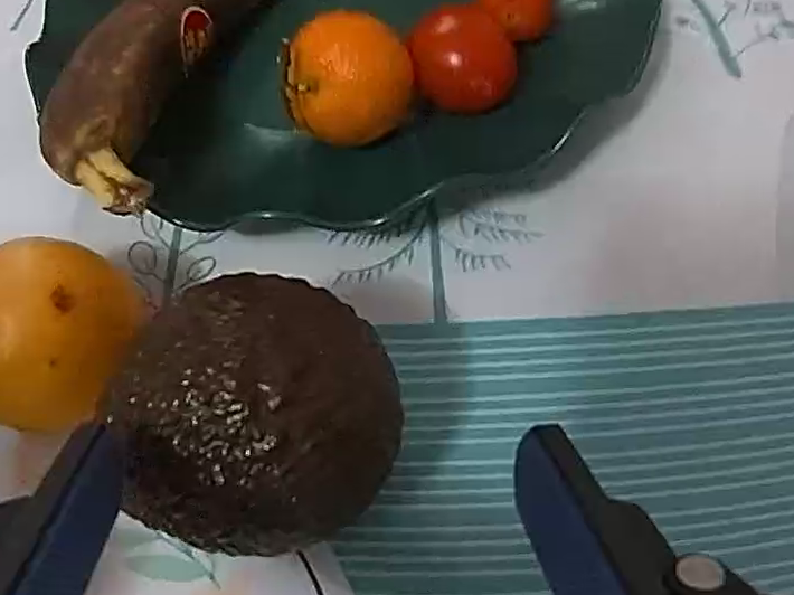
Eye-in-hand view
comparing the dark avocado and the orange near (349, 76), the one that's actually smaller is the orange.
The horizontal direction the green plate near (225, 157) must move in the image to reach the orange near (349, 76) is right.
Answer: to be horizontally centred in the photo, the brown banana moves right.
